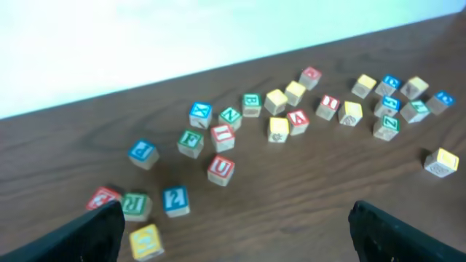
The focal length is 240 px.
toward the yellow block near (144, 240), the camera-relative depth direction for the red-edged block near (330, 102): closer
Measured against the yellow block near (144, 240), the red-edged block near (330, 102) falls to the right in the image.
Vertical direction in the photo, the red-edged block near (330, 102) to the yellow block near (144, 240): down.
